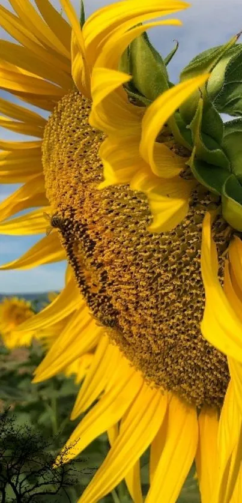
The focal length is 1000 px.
How far is the seed disc florets near (134, 261) from where the picture was taken, in mm? No need to be exact.
=> 496
The point at (193, 422) is how far from the camera, in mm? No need to be exact.
=> 558
how far between the seed disc florets near (134, 261) and the point at (54, 168)
Report lengths in mm. No need to be exact.
=> 79
Please give distance of the point at (124, 265) from the point at (80, 348). Report lengths in mm. No need to be exact.
=> 143
Tell me the distance from the camera to the point at (54, 168). Report lengths in mm. No need to be exact.
=> 540
What's the camera's distance to the point at (124, 265), in mm? No need to be exact.
=> 504
The point at (80, 348) — depth, in mm? No need to be exact.
=> 633
